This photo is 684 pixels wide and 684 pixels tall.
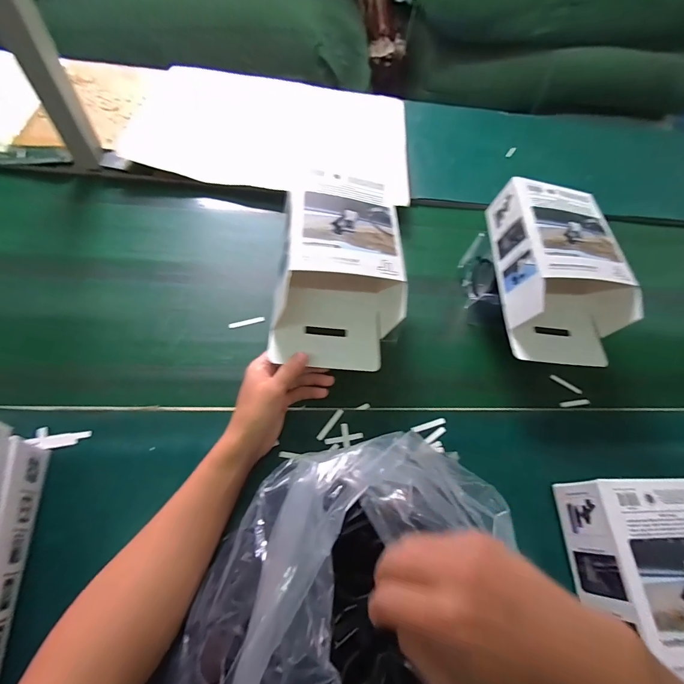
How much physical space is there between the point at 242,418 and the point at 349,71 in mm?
1376

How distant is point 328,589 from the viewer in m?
0.269

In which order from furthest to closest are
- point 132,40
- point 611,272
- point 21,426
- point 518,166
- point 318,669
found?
1. point 132,40
2. point 518,166
3. point 611,272
4. point 21,426
5. point 318,669

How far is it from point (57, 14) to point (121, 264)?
41.76 inches

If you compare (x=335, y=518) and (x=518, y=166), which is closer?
(x=335, y=518)

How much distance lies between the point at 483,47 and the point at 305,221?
4.400 ft

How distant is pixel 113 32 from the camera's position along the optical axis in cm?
109.5

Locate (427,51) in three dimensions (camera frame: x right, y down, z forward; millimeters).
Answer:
(304, -1034, 1263)

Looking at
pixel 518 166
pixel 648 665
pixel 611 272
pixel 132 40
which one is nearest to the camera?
pixel 648 665

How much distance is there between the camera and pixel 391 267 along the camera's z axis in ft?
1.340

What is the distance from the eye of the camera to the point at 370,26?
1187 millimetres

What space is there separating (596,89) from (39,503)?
249.3cm

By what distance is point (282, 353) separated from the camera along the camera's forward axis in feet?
1.347

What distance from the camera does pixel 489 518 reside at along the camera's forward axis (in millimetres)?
330

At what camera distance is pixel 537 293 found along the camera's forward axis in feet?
1.447

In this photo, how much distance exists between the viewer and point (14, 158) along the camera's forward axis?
578mm

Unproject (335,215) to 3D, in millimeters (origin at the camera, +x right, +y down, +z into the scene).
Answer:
(-8, -152, 426)

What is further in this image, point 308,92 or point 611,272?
point 308,92

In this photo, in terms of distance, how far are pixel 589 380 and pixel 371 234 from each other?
0.702 meters

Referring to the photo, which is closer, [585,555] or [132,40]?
[585,555]

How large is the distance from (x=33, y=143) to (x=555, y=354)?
88.2 centimetres

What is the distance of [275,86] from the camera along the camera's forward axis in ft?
2.628

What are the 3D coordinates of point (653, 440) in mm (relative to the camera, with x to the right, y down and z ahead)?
(523, 166, 597)
